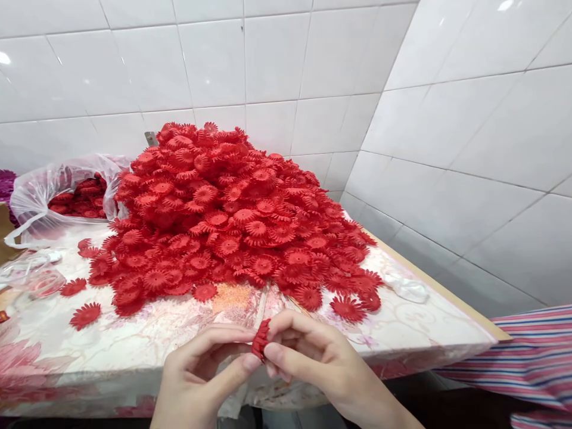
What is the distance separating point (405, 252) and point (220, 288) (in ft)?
1.944

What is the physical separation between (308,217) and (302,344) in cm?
25.2

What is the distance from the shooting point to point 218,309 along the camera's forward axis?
0.249 metres

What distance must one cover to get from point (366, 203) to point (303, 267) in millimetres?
546

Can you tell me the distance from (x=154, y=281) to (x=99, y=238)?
0.899 feet

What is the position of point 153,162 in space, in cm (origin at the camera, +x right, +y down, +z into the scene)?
(-24.8, -13.5, 30.8)

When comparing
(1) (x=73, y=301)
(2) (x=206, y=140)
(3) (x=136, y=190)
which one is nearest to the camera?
(1) (x=73, y=301)

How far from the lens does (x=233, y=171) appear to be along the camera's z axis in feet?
1.163

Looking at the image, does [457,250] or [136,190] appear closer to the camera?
[136,190]

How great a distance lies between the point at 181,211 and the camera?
1.047 ft

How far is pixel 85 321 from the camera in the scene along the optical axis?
0.627 feet

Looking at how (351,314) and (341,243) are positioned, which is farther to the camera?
(341,243)

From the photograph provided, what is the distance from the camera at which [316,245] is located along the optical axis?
1.170ft

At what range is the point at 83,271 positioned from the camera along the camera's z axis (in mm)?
256

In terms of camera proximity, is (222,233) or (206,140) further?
(206,140)

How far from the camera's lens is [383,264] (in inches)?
15.24

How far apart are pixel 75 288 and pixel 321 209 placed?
1.596 ft

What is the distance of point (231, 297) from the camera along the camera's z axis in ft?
0.888

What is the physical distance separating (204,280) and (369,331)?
0.745ft

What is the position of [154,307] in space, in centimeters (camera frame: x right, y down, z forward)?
(-18.6, 18.1, 23.2)

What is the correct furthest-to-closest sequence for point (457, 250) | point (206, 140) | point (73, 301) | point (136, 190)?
point (457, 250), point (206, 140), point (136, 190), point (73, 301)

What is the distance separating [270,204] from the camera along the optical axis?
1.155 feet

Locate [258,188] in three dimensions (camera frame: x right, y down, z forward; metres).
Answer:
(-0.052, -0.065, 0.363)
